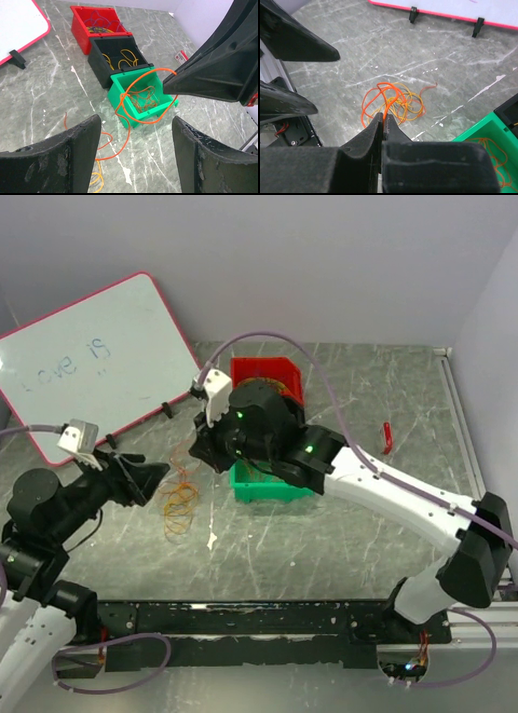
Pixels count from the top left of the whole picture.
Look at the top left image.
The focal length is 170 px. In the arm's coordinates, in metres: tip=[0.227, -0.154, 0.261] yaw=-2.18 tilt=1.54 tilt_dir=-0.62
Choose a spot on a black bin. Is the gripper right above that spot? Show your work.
Black bin: at (106, 68)
Where the gripper would land: (81, 177)
Gap right in the image ≈ -0.007 m, after correcting for the viewing angle (in raw pixels, the point is right of the landing spot)
Gap up in the image ≈ 0.221 m
Image right, in the arm's axes = (cos(yaw), sin(yaw)) = (cos(-2.18), sin(-2.18)) = (-0.572, -0.820)
Image up, in the arm's axes = (-sin(yaw), cos(yaw)) = (0.820, -0.572)
Move = gap right · image right + gap up · image up = -0.007 · (-0.572, -0.820) + 0.221 · (0.820, -0.572) = (0.185, -0.121) m
Target = tip + move = (0.227, -0.154) + (0.185, -0.121) = (0.412, -0.275) m
Length of the move = √(0.185² + (-0.121)²) = 0.221 m
Lined up (within 0.02 m)? 0.221 ≥ 0.02, so no
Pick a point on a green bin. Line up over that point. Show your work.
Green bin: at (118, 82)
Where the gripper would land: (81, 177)
Gap right in the image ≈ 0.026 m
Gap up in the image ≈ 0.186 m
Image right, in the arm's axes = (cos(yaw), sin(yaw)) = (cos(-2.18), sin(-2.18)) = (-0.572, -0.820)
Image up, in the arm's axes = (-sin(yaw), cos(yaw)) = (0.820, -0.572)
Move = gap right · image right + gap up · image up = 0.026 · (-0.572, -0.820) + 0.186 · (0.820, -0.572) = (0.138, -0.128) m
Target = tip + move = (0.227, -0.154) + (0.138, -0.128) = (0.365, -0.282) m
Length of the move = √(0.138² + (-0.128)²) = 0.188 m
Lined up before the move (within 0.02 m)? 0.188 ≥ 0.02, so no
